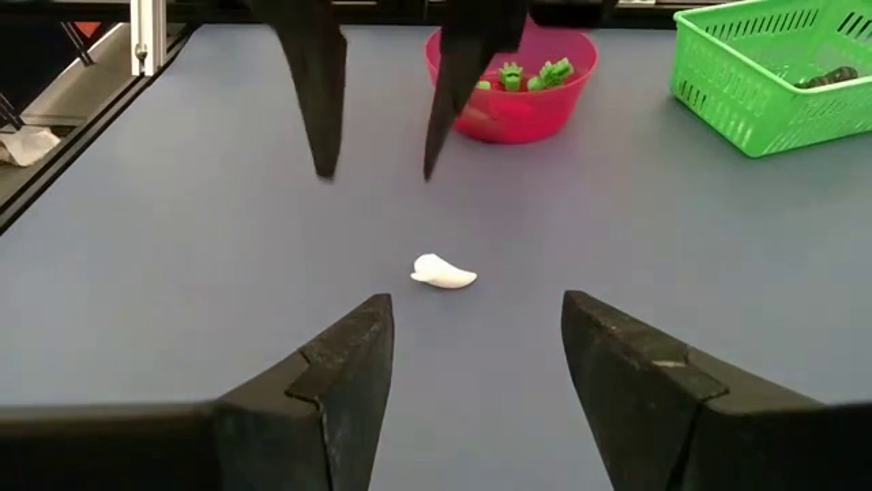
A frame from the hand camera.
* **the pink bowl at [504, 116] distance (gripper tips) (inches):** 8.1
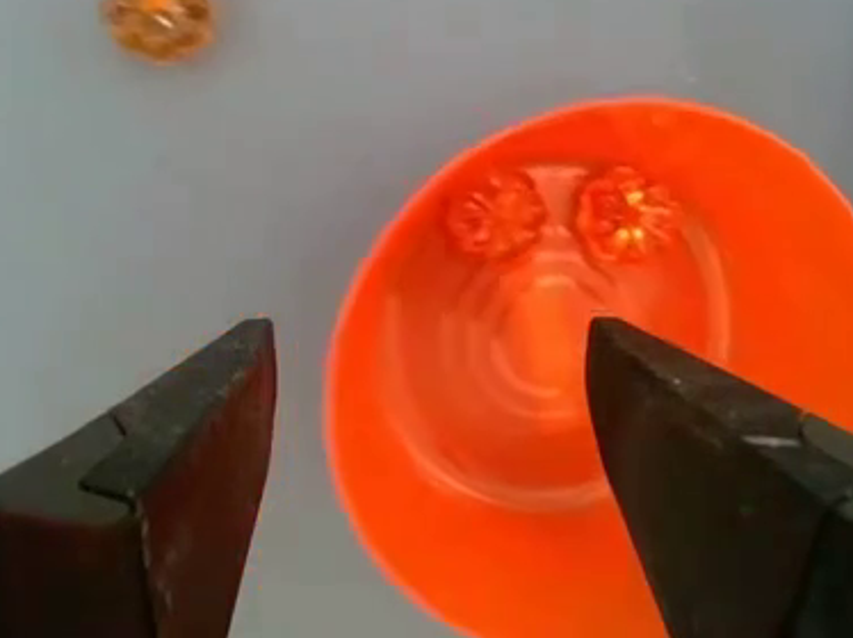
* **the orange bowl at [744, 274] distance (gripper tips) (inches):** 4.3
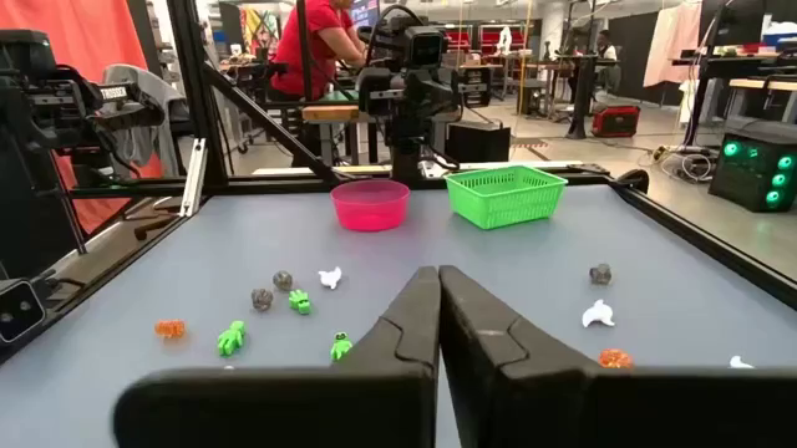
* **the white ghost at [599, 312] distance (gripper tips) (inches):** 12.5
